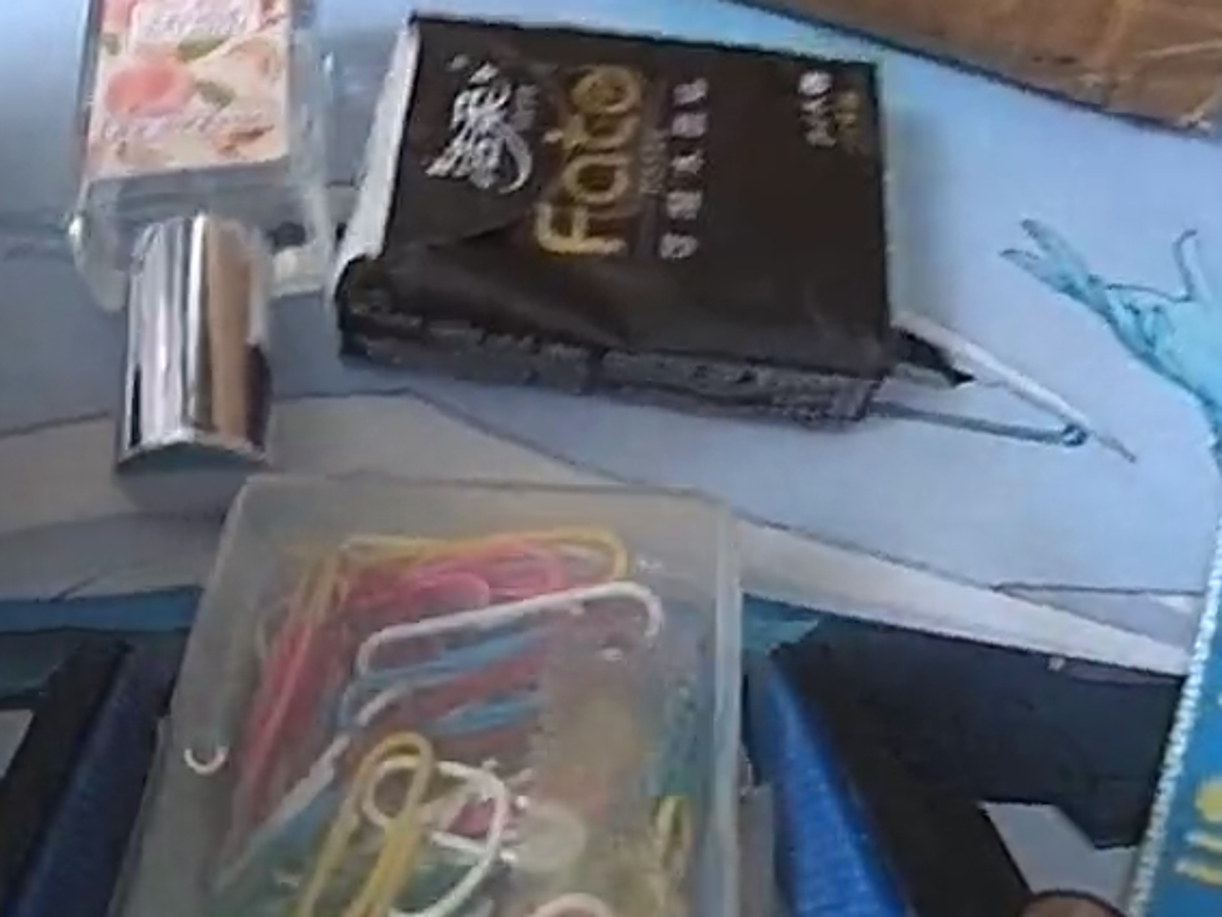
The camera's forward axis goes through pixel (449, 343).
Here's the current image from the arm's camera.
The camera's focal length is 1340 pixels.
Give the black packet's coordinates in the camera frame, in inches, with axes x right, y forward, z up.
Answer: 0.7, 6.0, 0.5
